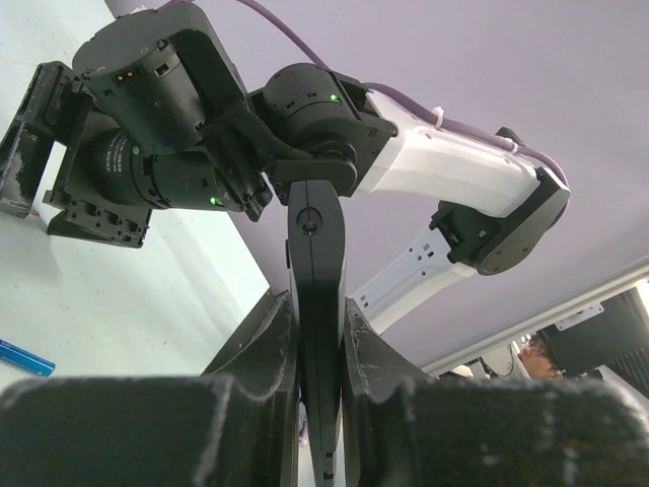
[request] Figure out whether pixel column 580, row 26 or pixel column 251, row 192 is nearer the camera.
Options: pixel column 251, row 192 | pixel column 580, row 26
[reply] pixel column 251, row 192
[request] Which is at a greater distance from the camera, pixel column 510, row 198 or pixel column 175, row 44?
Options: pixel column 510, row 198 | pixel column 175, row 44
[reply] pixel column 510, row 198
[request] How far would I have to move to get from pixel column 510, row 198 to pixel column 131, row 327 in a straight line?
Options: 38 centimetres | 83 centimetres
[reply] 38 centimetres
